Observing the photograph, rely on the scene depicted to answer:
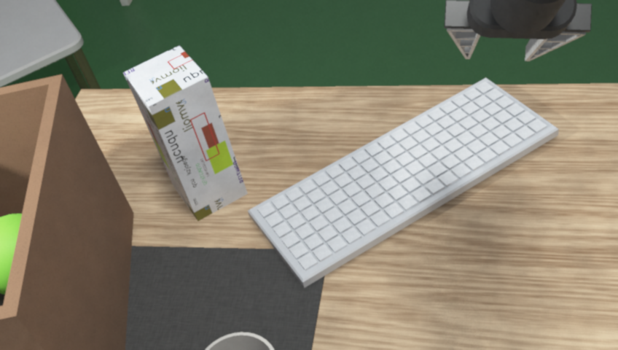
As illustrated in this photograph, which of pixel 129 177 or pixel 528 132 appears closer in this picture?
pixel 528 132

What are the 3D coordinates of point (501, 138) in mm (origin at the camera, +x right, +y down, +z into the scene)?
(228, -43, 883)

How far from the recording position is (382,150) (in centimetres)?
90.3

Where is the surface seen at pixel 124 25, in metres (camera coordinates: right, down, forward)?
(-0.723, -0.589, 2.928)

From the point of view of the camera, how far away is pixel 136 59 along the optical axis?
274.9cm

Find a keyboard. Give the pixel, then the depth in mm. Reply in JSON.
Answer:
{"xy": [398, 179], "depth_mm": 865}

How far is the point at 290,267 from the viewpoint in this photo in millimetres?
812

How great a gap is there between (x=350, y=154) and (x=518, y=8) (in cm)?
45.2

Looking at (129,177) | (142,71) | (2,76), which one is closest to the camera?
(142,71)

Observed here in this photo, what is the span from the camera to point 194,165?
0.846m

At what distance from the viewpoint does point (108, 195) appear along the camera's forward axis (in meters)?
0.841

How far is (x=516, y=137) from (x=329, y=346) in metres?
0.337

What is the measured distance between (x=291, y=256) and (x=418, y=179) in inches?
6.82

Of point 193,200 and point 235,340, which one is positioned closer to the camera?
point 235,340

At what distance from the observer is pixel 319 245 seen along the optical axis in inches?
32.21

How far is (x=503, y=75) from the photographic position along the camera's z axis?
2338 millimetres

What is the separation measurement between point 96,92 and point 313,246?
1.600 feet

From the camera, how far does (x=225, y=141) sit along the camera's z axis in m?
0.850
